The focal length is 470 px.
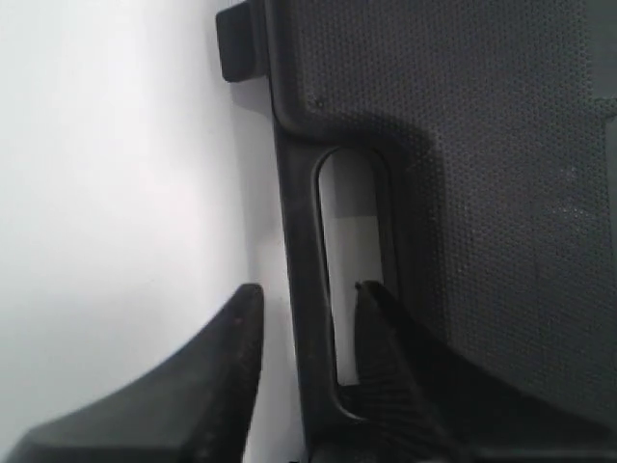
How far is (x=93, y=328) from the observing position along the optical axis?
0.199 metres

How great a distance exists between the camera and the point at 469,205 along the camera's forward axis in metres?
0.151

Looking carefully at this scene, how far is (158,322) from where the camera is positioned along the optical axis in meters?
0.201

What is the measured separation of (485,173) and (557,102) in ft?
0.105

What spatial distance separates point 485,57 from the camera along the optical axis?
15.0 cm

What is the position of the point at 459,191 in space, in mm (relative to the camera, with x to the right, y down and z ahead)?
(48, -6, 151)

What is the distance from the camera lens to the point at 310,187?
168 mm

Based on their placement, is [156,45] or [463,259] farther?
[156,45]

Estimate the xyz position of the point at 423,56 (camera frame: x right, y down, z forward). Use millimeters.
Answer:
(36, -48, 149)

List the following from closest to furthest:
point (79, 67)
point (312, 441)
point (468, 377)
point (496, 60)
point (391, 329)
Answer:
1. point (468, 377)
2. point (391, 329)
3. point (496, 60)
4. point (312, 441)
5. point (79, 67)

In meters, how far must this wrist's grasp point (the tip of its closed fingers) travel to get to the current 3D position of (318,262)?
0.051

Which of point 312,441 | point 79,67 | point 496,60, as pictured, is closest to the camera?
point 496,60

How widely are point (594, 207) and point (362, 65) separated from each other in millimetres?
88

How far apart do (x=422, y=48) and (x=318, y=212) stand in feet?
0.209

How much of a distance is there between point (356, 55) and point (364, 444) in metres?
0.132

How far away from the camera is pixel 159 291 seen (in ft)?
0.658

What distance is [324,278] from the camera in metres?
0.169

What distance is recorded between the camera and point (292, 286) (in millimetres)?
167

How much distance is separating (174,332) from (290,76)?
119mm

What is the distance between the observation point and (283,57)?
149 millimetres

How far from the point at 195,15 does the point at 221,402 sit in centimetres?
15.8

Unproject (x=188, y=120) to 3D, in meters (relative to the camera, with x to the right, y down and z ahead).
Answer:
(-0.049, -0.038, 0.198)

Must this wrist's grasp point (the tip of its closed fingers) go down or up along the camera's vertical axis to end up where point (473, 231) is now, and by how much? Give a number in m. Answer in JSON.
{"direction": "up", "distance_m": 0.025}

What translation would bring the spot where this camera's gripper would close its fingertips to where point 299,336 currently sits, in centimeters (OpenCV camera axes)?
(-0.4, 1.3, 4.9)

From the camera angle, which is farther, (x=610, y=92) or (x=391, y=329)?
(x=610, y=92)

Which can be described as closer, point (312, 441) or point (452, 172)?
point (452, 172)

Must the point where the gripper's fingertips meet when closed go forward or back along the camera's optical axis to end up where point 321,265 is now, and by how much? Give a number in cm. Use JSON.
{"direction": "forward", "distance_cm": 5.0}
